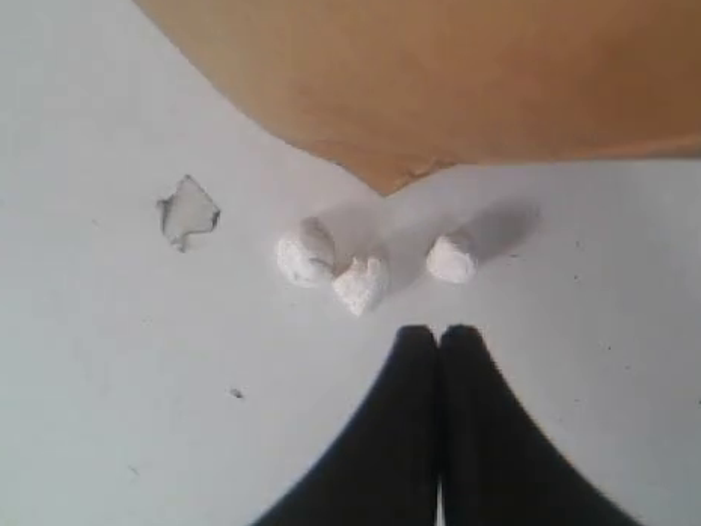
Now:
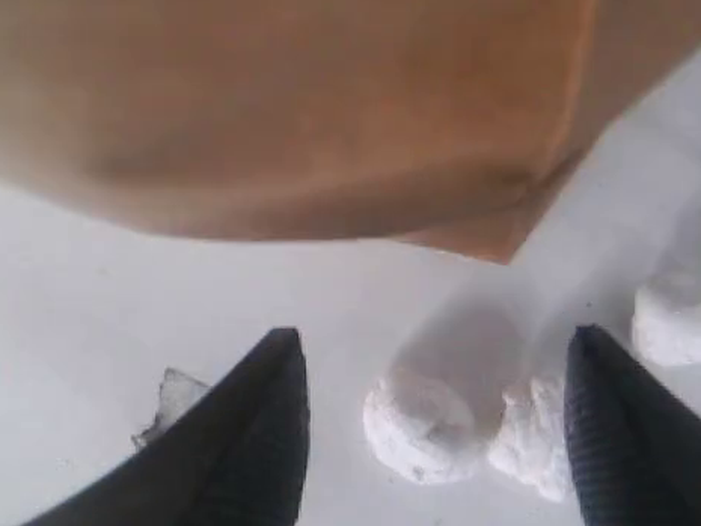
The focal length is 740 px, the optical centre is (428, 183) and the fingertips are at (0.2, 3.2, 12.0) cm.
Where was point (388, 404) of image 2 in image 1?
[297, 238]
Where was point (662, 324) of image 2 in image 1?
[443, 255]
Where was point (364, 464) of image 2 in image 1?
[267, 264]
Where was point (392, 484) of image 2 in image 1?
[277, 279]
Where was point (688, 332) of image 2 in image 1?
[452, 264]
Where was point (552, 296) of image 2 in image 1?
[398, 222]
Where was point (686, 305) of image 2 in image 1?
[459, 251]
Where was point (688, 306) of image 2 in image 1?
[459, 252]
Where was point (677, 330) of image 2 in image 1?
[448, 261]
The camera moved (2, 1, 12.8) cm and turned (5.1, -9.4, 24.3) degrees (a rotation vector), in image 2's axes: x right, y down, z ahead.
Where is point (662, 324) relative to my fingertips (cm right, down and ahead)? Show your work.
Same point in image 1: (443, 255)
Lens distortion: small
Corrected for the turn = (443, 255) rotated by (-5.1, 9.4, -24.3) degrees = (607, 284)
Shift in x = 607 - 662 = -55 px
Pixels from centre = 607 - 428 = 179 px
Depth = (focal length × move right - pixels from centre × move ahead) / shift = (740 × 2 - 179 × 12.8) / (-55) = (1480 - 2291.2) / (-55) = -811.2 / (-55) = 14.7 cm
Right of the camera = (x - centre x) × depth / focal length = (662 - 428) × 14.7 / 740 = 4.6 cm
Down from the camera = (y - centre y) × depth / focal length = (324 - 183) × 14.7 / 740 = 2.8 cm
Offset = (right, down, depth) - fingertips = (4.6, 2.8, 14.7) - (0.2, 3.2, 12.0) = (4.4, -0.4, 2.7) cm
If I closed now, would that point be between the fingertips? no
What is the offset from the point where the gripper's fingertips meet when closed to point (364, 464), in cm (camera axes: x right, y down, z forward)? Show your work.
Same point in image 1: (267, 264)
Lens distortion: small
Corrected for the turn = (267, 264) rotated by (-5.1, 9.4, -24.3) degrees = (447, 362)
Shift in y = 362 - 464 = -102 px
Pixels from centre = 362 - 183 = 179 px
Depth = (focal length × move down - pixels from centre × move ahead) / shift = (740 × 1 - 179 × 12.8) / (-102) = (740 - 2291.2) / (-102) = -1551.2 / (-102) = 15.2 cm
Right of the camera = (x - centre x) × depth / focal length = (364 - 428) × 15.2 / 740 = -1.3 cm
Down from the camera = (y - centre y) × depth / focal length = (464 - 183) × 15.2 / 740 = 5.8 cm
Offset = (right, down, depth) - fingertips = (-1.3, 5.8, 15.2) - (0.2, 3.2, 12.0) = (-1.5, 2.6, 3.2) cm
If I closed now, would that point be between the fingertips? no
